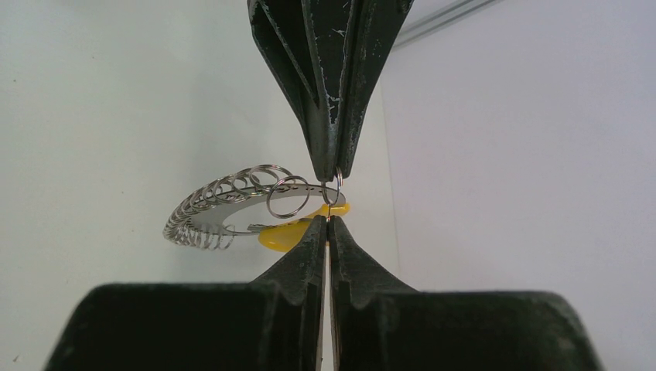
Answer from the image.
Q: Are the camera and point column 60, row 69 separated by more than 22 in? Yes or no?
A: No
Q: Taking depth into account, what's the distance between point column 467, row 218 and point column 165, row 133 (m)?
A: 0.566 m
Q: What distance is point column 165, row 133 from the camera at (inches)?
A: 14.2 in
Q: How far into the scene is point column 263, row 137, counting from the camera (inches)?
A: 18.9 in
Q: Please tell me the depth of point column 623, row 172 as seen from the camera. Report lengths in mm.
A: 534 mm
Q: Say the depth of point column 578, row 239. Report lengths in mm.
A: 553 mm
